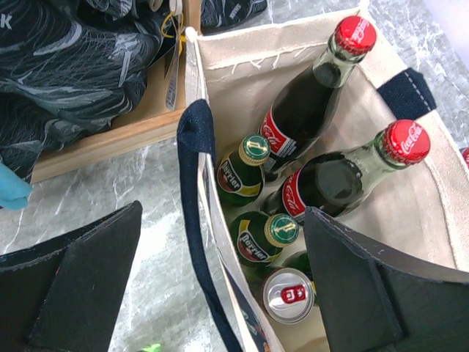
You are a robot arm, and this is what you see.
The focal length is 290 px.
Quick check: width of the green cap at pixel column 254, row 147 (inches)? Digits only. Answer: 1.1
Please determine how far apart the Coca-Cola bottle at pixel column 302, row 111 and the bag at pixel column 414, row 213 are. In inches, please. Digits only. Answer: 5.1
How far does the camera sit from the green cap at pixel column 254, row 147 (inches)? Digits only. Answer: 10.2
